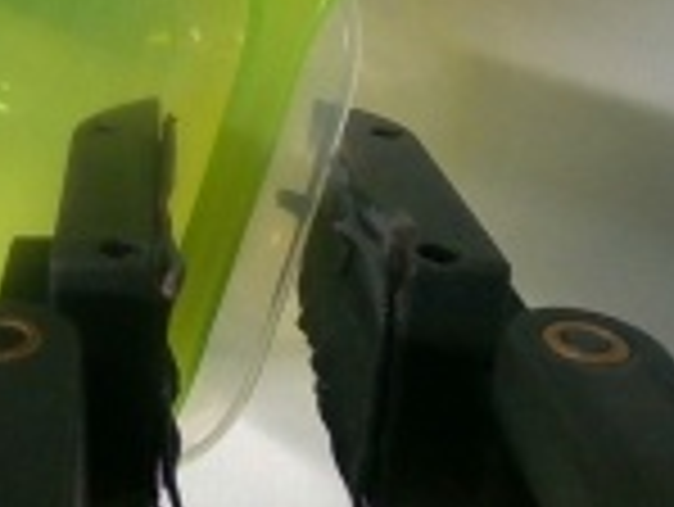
[INFO] point (373, 468) depth estimate: 8 centimeters
[INFO] depth of point (124, 377): 7 centimeters
[INFO] depth reading for point (517, 233): 15 centimeters
[INFO] depth of point (124, 301): 7 centimeters
